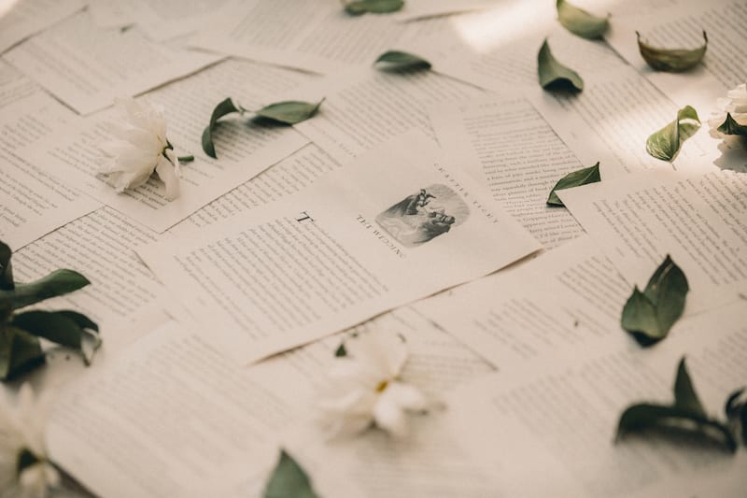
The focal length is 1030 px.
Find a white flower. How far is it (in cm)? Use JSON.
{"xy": [370, 387], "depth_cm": 50.0}
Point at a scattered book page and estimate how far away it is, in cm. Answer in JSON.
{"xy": [340, 251], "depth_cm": 57.8}
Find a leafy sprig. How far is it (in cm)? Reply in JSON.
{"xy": [265, 113], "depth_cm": 65.1}
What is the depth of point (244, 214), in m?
0.60
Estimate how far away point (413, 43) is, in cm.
71.4
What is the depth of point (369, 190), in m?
0.61
